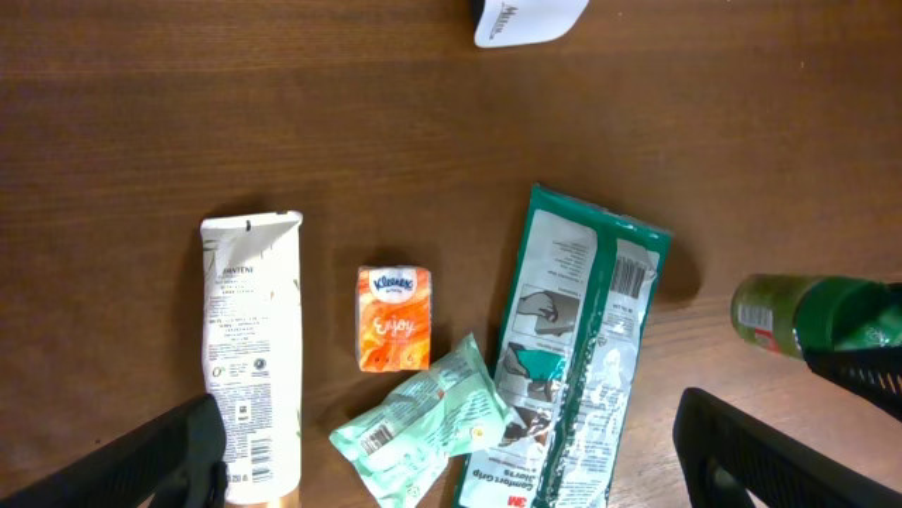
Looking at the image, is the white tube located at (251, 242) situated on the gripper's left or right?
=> Left.
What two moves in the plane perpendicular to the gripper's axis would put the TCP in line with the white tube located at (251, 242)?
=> Left by 13.7 centimeters, then down by 5.7 centimeters.
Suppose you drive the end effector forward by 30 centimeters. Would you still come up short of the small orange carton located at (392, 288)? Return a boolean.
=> False
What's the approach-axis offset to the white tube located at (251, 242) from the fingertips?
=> 21.2 centimeters.
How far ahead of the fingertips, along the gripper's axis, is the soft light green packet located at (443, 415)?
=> 17.6 centimeters.
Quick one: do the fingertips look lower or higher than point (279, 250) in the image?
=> Lower.
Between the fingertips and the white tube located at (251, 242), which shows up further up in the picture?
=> The white tube located at (251, 242).
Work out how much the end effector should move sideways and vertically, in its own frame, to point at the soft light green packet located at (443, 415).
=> Left by 0.6 centimeters, then down by 17.9 centimeters.
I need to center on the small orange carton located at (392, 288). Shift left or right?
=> Left.
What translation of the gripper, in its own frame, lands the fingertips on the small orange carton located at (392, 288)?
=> Left by 4.3 centimeters, then down by 9.7 centimeters, then forward by 21.8 centimeters.
